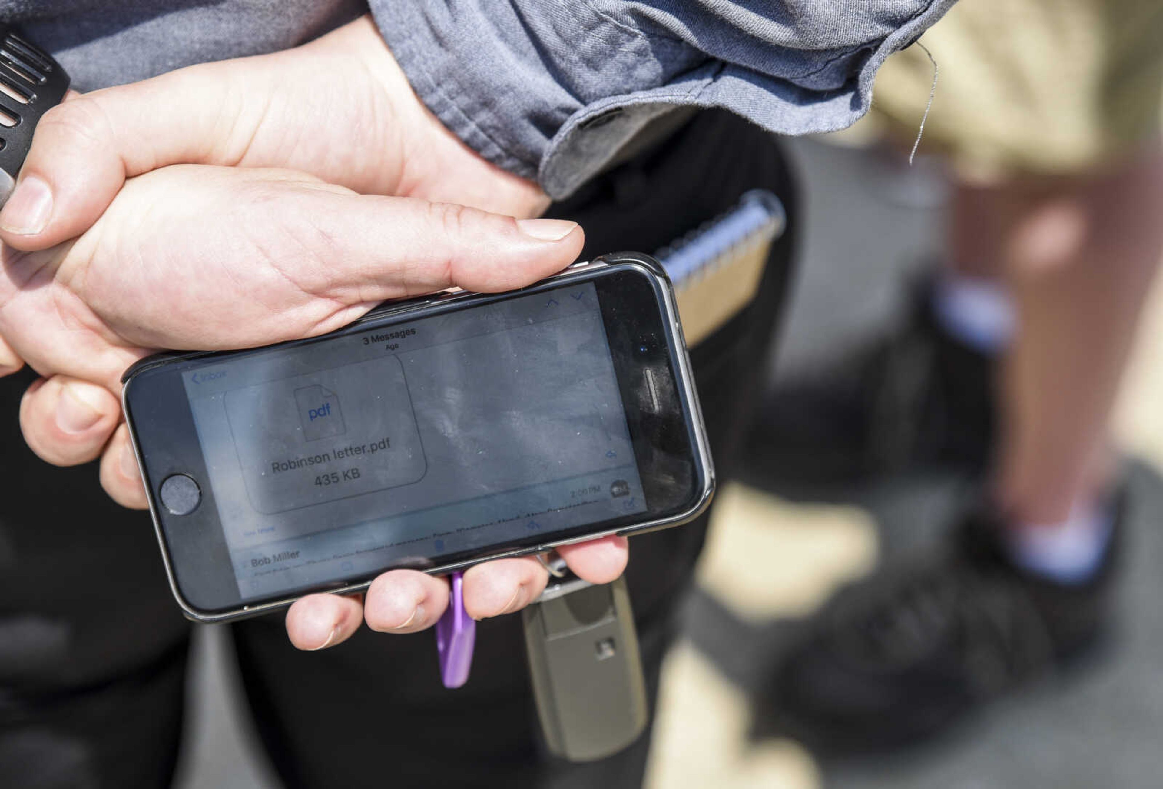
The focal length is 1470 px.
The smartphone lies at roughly 37.6 cm from the camera.
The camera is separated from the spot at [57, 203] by 34.0 cm.
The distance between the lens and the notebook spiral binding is 38.4 cm.
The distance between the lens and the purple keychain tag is 37.1 cm.
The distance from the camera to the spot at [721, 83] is 34.6 cm.
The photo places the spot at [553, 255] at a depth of 35.2 cm.
